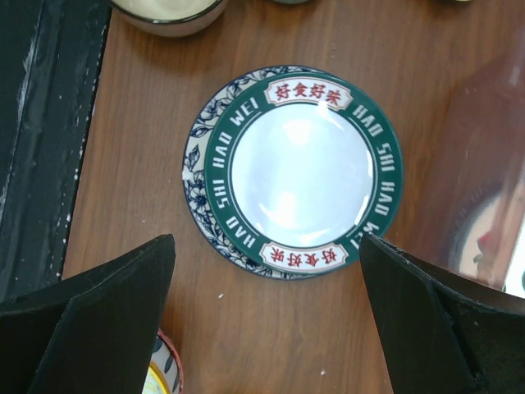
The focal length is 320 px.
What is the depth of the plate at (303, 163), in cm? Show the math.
True size ≈ 19.7 cm
Edge pixels: (303, 72), (303, 273)
Size in the image = 273 - 72 = 201 px
Depth = focal length * true size / size in the image = 320 * 19.7 / 201 = 31.4 cm
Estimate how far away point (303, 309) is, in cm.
34.7
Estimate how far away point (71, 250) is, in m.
0.32
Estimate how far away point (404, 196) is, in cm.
36.1
